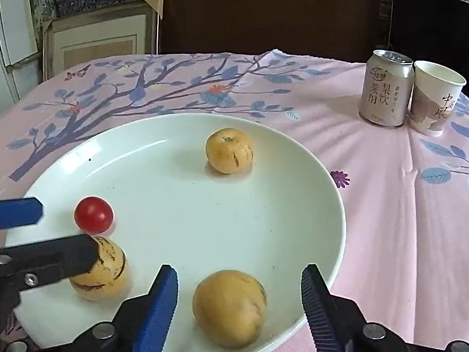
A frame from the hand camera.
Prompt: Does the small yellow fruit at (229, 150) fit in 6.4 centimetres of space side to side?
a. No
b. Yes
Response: b

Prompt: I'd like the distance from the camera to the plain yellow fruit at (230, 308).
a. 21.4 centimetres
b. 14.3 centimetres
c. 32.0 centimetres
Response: b

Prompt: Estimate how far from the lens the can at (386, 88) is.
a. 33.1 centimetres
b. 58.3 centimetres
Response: a

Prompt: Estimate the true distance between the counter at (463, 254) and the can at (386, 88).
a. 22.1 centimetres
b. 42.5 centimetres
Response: a

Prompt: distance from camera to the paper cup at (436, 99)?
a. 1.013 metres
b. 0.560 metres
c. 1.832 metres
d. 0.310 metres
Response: d

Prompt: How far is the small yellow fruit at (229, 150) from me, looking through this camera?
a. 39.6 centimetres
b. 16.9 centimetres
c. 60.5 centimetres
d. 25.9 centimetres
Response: d

